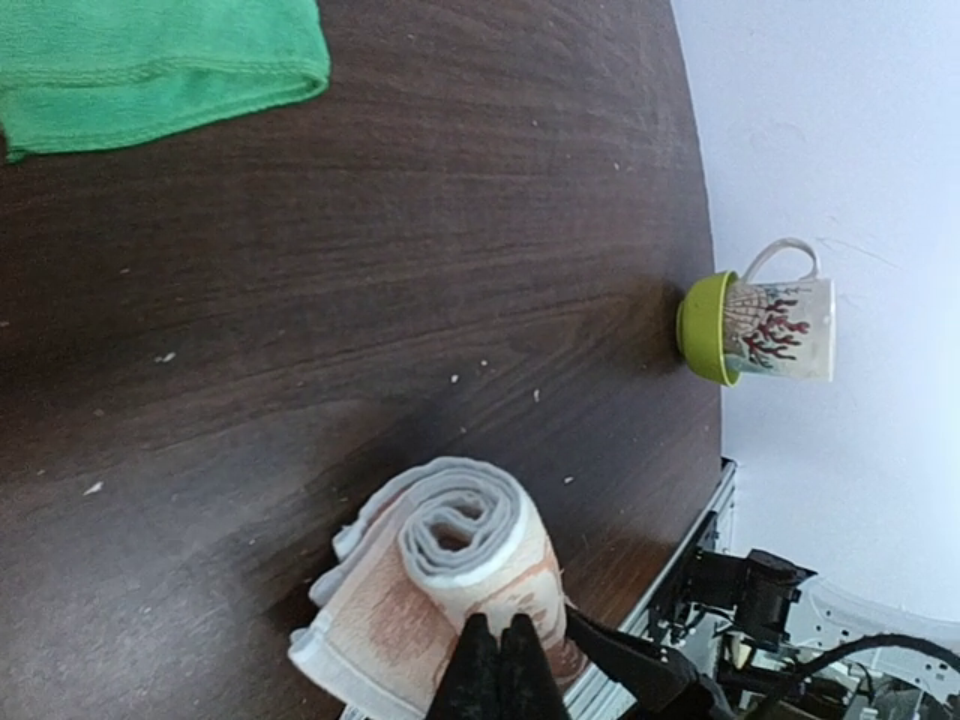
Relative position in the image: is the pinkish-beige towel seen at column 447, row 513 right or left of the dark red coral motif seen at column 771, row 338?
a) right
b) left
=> b
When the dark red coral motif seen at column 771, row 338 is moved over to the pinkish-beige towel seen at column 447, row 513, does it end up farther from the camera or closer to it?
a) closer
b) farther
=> a
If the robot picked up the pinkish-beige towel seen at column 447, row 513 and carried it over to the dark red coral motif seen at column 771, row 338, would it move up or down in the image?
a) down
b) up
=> b
